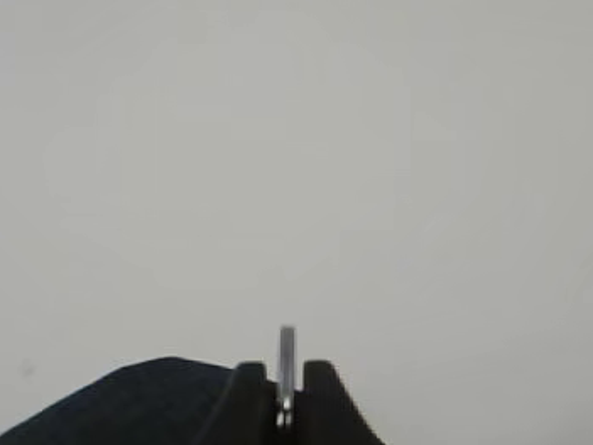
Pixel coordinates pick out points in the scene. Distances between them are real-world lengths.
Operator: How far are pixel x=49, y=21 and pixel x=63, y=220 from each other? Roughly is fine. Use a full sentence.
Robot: In the real scene, pixel x=49, y=21 and pixel x=63, y=220 are separated by 9 in, point to point.
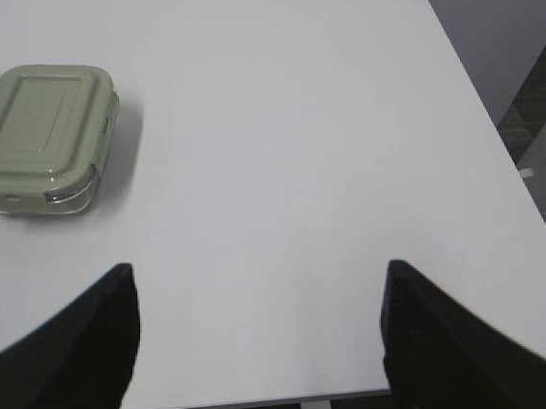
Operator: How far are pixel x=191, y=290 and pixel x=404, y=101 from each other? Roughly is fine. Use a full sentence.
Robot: In the real scene, pixel x=191, y=290 and pixel x=404, y=101 are separated by 11 in, point to point.
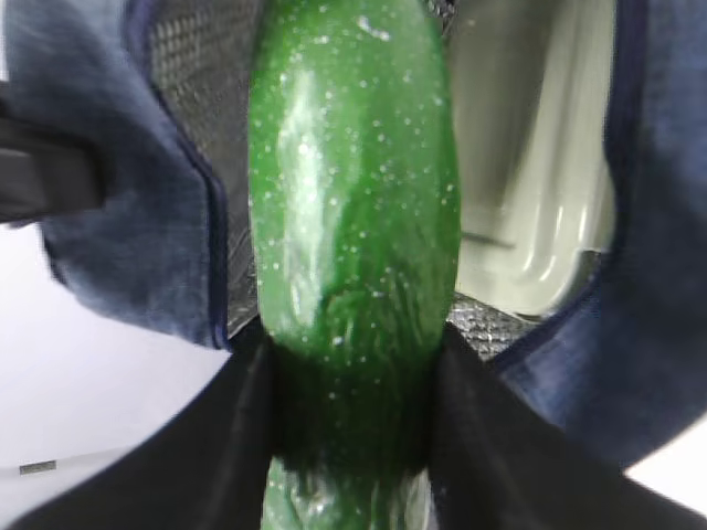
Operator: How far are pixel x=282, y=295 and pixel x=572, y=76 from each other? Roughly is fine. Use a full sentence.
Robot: In the real scene, pixel x=282, y=295 and pixel x=572, y=76 are separated by 5 in, point to point.
